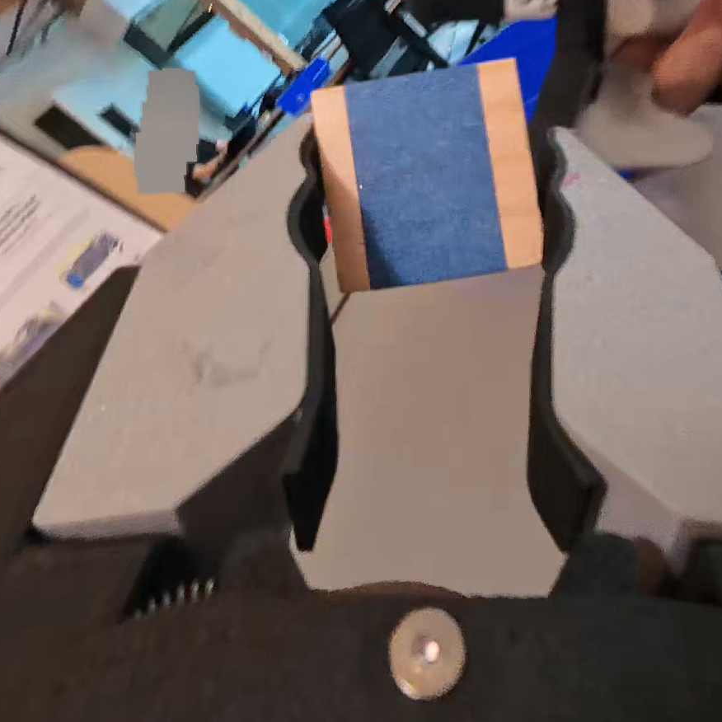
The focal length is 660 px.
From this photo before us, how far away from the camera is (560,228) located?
0.102m

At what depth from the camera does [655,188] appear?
1.425 ft

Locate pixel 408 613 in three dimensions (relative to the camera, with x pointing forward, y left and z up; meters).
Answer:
(0.059, -0.004, -0.018)

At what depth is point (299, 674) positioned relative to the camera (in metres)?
0.057

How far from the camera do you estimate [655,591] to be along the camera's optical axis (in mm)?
72

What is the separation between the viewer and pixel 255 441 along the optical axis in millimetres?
76

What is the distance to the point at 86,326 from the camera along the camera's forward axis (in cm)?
8.9

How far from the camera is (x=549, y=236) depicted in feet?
0.338

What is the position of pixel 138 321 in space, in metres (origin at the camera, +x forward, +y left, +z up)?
(0.089, 0.028, 0.006)

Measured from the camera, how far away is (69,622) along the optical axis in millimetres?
65

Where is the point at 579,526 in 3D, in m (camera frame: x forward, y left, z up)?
(0.078, -0.025, -0.017)

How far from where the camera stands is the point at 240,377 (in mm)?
81
